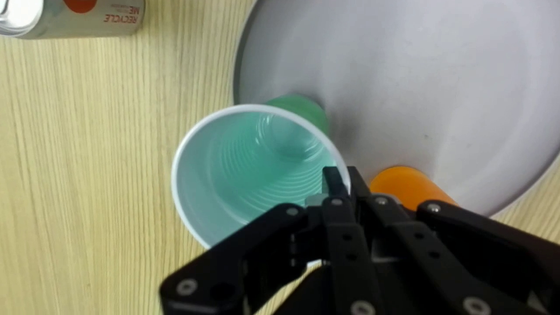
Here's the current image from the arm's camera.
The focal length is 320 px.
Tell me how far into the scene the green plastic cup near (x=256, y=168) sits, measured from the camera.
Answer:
It's roughly 23.0 cm from the lens.
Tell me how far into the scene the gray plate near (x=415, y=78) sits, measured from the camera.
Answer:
It's roughly 25.3 cm from the lens.
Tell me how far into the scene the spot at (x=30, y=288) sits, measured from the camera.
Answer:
It's roughly 39.1 cm from the lens.
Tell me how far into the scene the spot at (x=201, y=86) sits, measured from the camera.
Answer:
It's roughly 28.5 cm from the lens.
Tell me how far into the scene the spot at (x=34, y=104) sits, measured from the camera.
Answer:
It's roughly 31.3 cm from the lens.
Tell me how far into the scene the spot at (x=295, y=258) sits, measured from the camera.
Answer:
It's roughly 12.5 cm from the lens.
